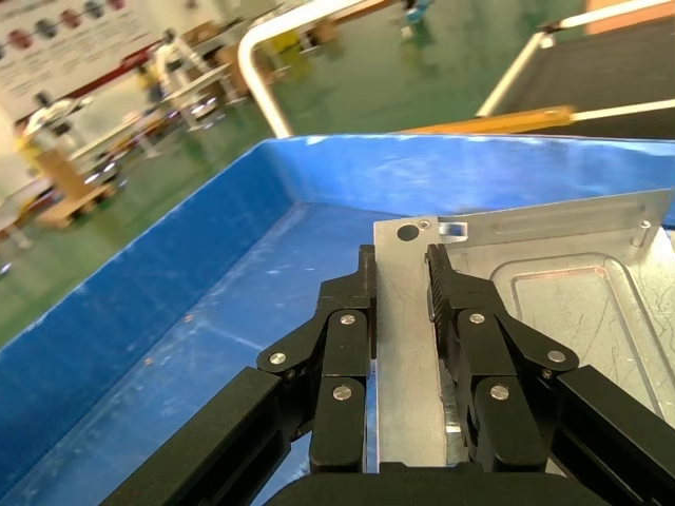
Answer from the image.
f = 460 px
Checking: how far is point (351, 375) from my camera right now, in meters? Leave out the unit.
0.100
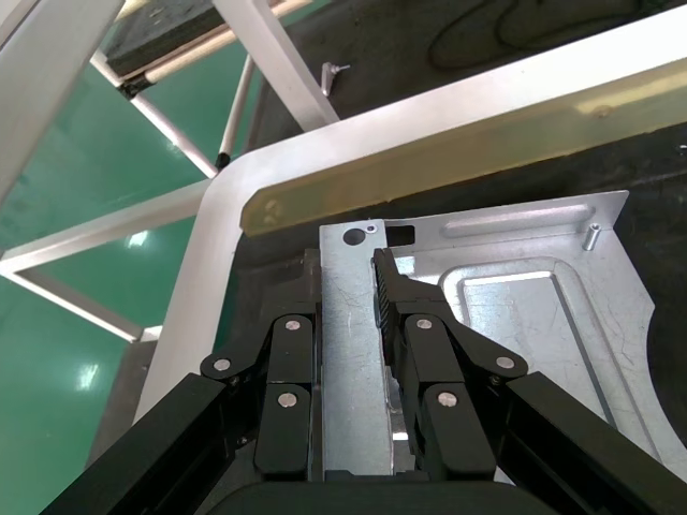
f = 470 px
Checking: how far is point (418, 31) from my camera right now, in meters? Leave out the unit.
1.156
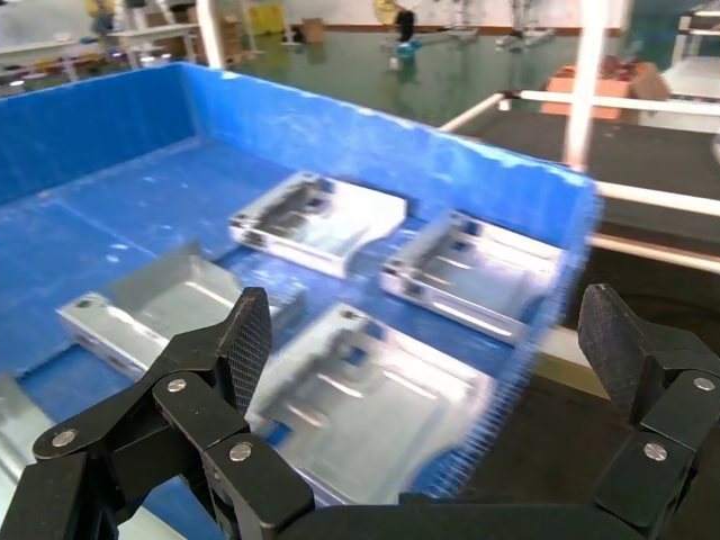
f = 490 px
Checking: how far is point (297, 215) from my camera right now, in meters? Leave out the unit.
0.448
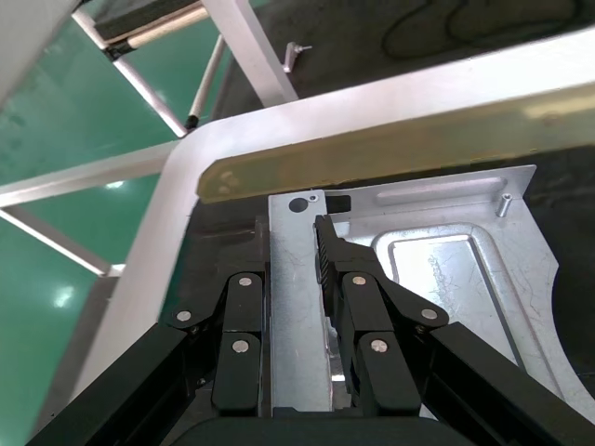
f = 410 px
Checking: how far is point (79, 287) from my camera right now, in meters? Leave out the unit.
1.108
